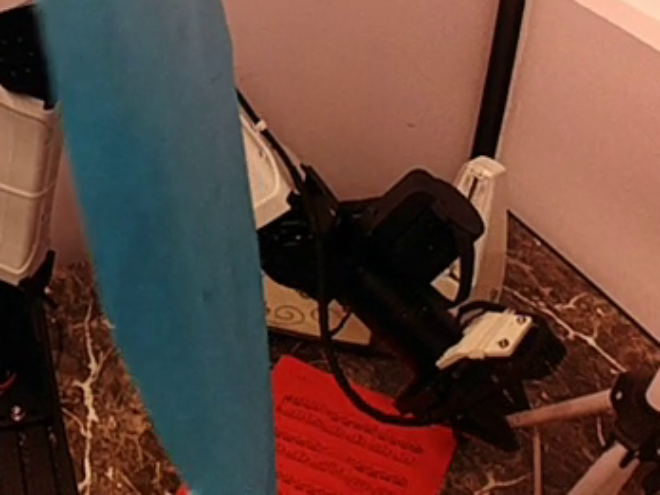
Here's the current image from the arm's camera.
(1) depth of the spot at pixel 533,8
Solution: Its depth is about 91.9 centimeters.
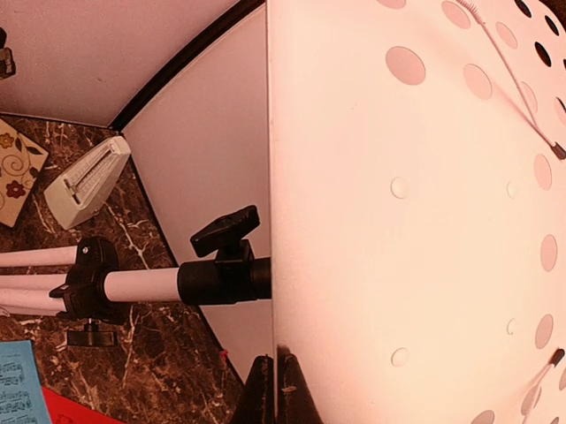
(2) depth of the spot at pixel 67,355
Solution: Its depth is about 37.0 centimeters.
